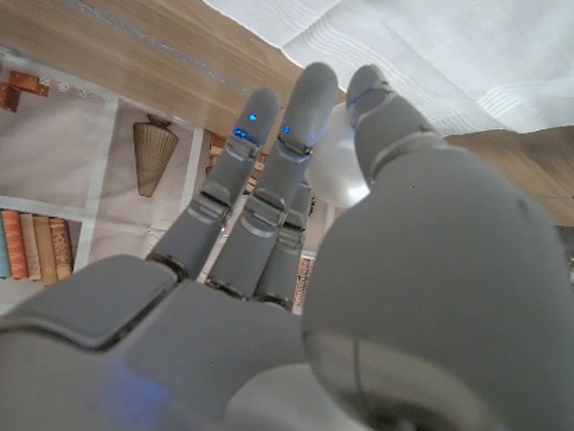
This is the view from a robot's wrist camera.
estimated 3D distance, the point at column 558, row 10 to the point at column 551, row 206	458 millimeters
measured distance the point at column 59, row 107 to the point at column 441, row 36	552 millimeters
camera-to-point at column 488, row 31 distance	196 millimeters
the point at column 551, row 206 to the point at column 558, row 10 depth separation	342 millimeters
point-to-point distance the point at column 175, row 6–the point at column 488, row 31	229 millimeters
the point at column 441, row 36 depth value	211 millimeters
